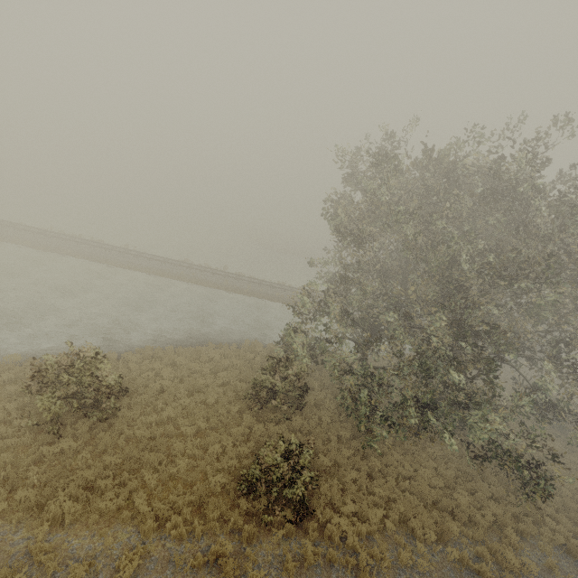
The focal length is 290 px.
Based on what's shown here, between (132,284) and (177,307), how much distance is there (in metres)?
5.72

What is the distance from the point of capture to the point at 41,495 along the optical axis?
28.8ft

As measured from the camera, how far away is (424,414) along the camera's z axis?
12.3 m

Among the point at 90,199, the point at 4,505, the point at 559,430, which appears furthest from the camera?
the point at 90,199

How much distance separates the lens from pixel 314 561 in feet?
29.7

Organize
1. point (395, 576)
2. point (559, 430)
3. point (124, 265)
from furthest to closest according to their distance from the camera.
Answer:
point (124, 265), point (559, 430), point (395, 576)

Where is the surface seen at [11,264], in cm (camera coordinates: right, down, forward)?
(-2329, -208, 2423)

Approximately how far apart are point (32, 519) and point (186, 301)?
19.2 m

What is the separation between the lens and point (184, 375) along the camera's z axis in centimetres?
1606

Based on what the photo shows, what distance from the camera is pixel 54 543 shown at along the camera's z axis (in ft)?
26.3

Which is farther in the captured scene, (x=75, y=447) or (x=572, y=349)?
(x=572, y=349)

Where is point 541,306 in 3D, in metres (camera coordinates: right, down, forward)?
(10.70, 0.75, 12.25)

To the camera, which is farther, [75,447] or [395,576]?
[75,447]

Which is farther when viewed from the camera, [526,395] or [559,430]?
[559,430]

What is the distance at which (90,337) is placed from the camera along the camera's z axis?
17625 mm

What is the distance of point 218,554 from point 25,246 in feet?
107

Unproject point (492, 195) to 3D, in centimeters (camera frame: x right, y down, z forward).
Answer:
(775, -356, 1099)

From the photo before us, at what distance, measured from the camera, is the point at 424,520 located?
11789mm

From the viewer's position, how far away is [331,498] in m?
11.6

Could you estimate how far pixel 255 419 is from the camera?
1427cm
